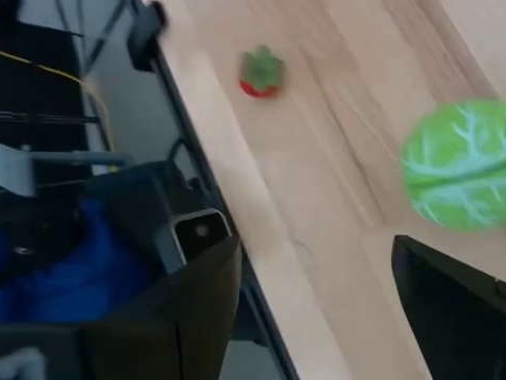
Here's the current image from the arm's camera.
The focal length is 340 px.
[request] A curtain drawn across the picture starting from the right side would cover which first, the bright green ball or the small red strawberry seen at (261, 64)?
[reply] The bright green ball
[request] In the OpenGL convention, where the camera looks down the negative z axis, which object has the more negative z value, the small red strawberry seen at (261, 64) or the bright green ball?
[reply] The small red strawberry
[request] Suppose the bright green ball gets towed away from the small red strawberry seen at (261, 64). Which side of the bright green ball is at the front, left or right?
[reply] Right
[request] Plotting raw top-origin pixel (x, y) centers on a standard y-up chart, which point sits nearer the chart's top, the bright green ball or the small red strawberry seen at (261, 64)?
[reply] The bright green ball
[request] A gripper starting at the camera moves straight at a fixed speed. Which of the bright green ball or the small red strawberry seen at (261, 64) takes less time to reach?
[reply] The bright green ball
